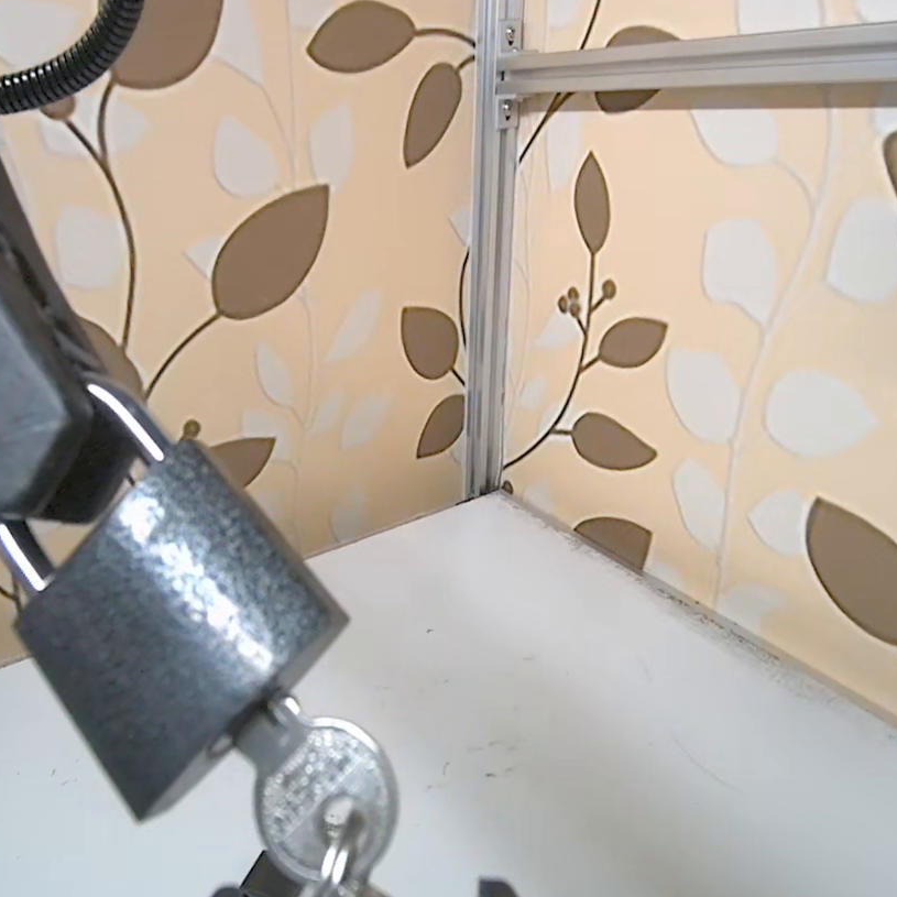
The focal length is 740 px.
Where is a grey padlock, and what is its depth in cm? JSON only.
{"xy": [179, 622], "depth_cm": 8.3}
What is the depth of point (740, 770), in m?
0.51
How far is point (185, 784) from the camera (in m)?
0.09
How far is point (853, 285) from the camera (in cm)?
52.9
